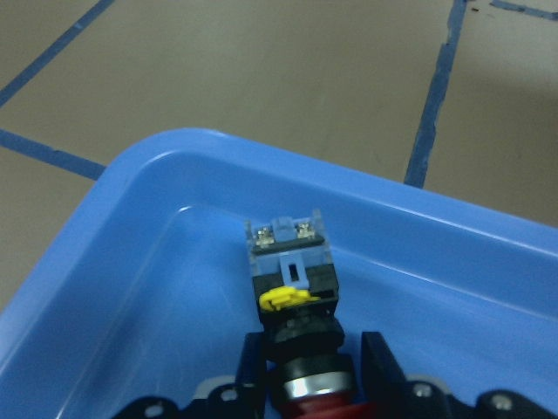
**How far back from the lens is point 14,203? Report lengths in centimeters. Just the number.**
20.9

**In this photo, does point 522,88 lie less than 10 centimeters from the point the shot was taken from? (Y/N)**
N

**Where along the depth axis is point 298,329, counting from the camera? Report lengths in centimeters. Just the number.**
13.9

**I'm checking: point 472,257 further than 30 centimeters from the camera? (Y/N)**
N

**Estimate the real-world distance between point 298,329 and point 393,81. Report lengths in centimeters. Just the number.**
18.8

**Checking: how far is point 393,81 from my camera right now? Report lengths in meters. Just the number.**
0.263

